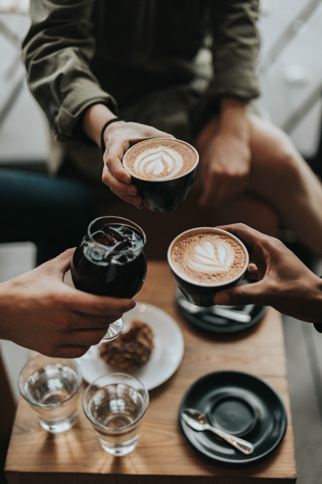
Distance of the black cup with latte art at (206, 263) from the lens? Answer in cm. 67.8
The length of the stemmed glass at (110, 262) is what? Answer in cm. 13.3
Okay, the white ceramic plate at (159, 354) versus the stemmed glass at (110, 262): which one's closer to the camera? stemmed glass
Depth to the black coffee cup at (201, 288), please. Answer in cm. 64.8
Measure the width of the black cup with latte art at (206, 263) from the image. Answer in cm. 8.7
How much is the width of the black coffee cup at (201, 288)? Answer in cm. 8.6
